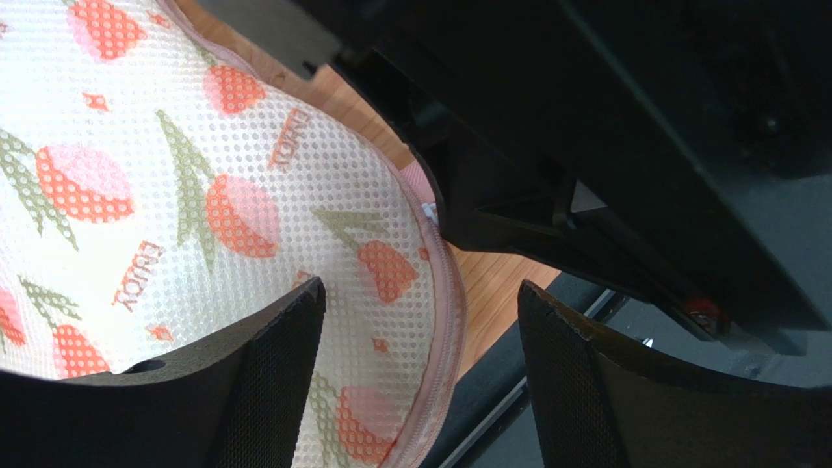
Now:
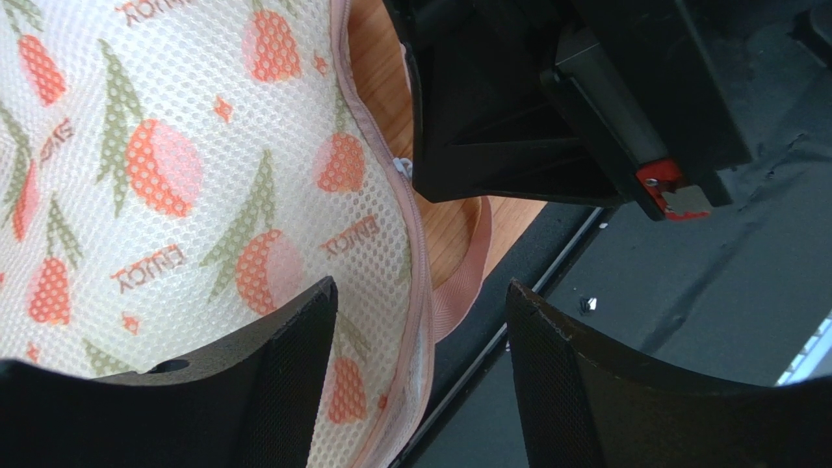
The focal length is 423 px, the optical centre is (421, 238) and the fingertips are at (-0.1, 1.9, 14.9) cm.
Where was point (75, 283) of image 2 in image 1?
[89, 331]
